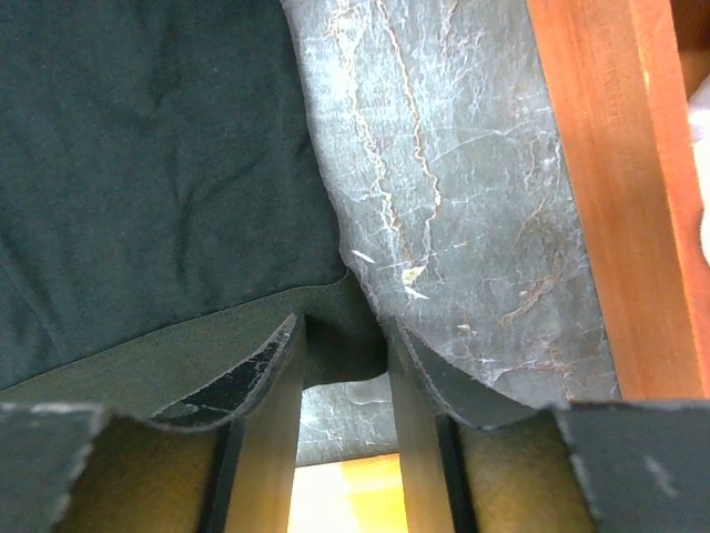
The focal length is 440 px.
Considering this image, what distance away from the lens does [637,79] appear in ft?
0.282

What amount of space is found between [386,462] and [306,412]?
0.117 feet

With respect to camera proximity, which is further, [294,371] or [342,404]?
[342,404]

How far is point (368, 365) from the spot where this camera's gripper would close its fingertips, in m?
0.017

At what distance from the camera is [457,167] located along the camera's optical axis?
13.7 centimetres

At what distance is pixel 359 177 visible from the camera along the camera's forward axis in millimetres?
140

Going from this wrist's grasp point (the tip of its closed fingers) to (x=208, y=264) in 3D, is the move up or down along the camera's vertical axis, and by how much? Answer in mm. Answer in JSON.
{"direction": "up", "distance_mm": 22}

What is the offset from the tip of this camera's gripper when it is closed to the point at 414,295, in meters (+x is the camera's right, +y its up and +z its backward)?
(0.023, 0.011, 0.000)

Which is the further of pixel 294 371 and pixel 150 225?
pixel 150 225

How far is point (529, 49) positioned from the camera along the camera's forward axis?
12.7cm

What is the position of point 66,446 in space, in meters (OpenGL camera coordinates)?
(-0.021, -0.013, -0.032)

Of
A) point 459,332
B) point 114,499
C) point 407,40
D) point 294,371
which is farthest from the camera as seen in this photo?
point 459,332

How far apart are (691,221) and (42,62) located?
7.12 inches

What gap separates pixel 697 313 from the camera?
3.71 inches

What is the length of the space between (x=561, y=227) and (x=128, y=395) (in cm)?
16.9

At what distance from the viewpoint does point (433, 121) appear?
0.134 m

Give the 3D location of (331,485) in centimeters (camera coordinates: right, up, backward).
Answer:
(-0.8, -8.5, -16.7)

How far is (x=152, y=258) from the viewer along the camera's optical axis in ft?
0.488

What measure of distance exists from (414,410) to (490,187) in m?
0.083

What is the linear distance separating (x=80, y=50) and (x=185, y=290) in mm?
81

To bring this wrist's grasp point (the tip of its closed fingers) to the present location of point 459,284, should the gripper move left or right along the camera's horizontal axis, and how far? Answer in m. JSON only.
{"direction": "right", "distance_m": 0.038}

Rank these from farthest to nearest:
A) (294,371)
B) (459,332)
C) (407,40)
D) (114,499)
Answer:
(459,332), (407,40), (294,371), (114,499)

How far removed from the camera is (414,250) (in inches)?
5.71

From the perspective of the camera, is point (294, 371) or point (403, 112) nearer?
point (294, 371)

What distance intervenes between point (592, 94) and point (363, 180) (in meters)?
0.067

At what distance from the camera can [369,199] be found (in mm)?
141

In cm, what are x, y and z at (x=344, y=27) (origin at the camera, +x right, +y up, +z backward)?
(-0.3, 7.1, -12.8)
